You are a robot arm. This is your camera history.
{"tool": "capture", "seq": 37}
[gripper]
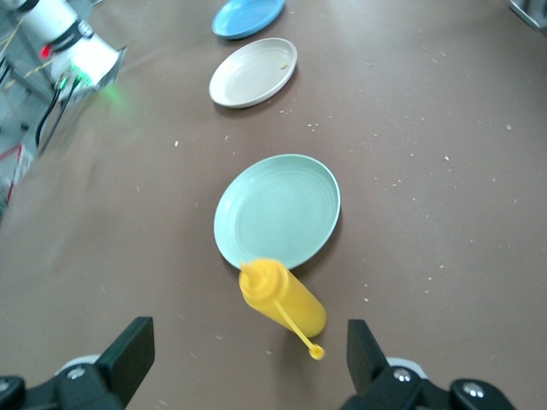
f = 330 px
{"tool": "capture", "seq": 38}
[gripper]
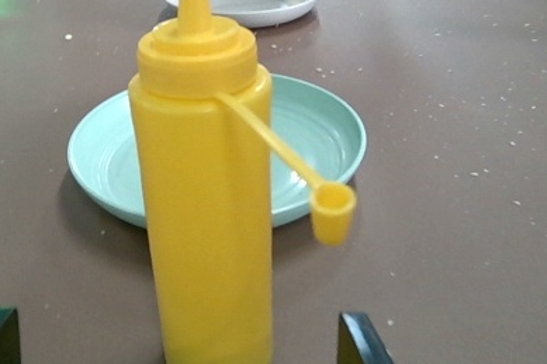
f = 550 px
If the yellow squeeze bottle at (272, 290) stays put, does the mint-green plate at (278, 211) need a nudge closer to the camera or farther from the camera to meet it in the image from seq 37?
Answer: Closer
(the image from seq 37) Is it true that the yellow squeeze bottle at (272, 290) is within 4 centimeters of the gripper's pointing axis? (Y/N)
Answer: Y
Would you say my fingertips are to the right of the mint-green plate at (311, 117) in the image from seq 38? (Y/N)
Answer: N
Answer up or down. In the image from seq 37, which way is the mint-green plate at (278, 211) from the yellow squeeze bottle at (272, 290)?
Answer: Up
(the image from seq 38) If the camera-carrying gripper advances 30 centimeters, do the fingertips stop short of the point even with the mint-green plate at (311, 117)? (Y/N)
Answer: N
